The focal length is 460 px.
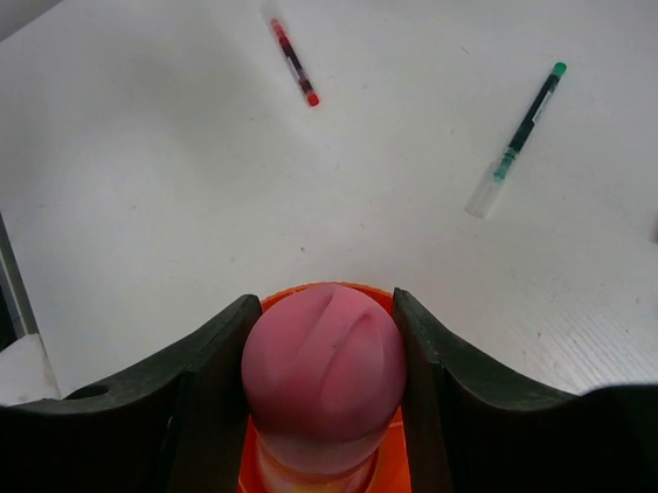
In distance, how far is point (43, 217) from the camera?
0.430 m

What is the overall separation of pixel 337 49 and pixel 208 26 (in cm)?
14.9

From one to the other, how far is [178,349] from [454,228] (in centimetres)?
26.0

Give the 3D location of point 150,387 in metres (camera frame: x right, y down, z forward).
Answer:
(-0.030, 0.023, 0.077)

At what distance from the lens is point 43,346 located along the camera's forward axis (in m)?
0.378

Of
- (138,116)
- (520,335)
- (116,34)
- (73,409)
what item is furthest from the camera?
(116,34)

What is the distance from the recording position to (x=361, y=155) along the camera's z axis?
1.205 feet

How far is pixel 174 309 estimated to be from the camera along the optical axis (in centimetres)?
35.9

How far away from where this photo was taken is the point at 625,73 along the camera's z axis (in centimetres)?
33.5

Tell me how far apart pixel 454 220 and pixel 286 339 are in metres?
0.238

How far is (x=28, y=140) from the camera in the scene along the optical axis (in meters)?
0.474

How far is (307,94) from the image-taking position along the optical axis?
1.313 feet

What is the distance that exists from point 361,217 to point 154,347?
0.184 meters

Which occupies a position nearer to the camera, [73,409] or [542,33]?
[73,409]

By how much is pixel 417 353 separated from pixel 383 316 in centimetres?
2.5

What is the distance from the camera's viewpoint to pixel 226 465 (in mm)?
105

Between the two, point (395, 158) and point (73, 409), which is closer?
point (73, 409)

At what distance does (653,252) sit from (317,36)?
0.328 meters

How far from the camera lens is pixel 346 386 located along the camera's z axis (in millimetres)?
108

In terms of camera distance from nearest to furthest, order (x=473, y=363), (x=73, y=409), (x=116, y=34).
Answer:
(x=73, y=409) → (x=473, y=363) → (x=116, y=34)

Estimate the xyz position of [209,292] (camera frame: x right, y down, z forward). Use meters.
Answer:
(-0.091, 0.035, 0.356)

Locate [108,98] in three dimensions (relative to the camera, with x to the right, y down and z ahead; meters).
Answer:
(-0.222, -0.149, 0.468)

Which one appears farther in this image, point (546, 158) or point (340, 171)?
point (340, 171)
